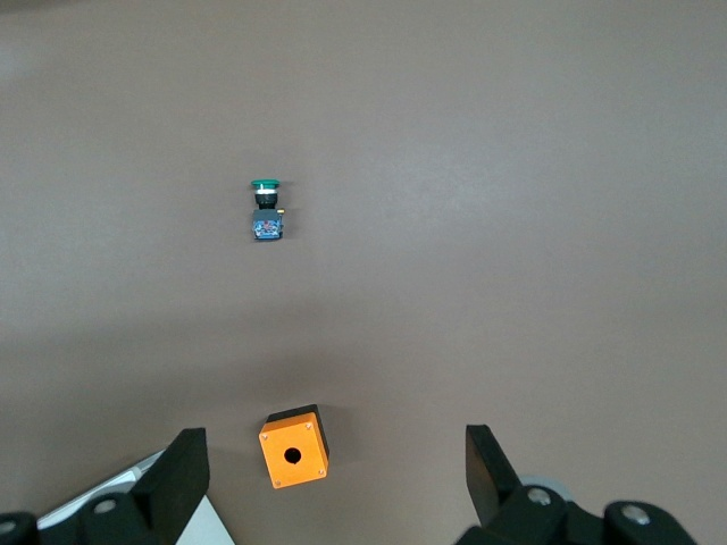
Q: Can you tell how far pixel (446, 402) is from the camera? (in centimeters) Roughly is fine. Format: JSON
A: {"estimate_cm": 62}
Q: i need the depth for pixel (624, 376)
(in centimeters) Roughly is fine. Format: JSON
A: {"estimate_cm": 62}
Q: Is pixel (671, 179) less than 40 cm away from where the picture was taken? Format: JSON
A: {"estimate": false}
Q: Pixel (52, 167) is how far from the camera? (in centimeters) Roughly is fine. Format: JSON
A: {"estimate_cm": 59}
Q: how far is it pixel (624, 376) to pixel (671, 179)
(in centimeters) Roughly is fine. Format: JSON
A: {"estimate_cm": 28}
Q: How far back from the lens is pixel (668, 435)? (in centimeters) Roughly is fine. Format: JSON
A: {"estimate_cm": 63}
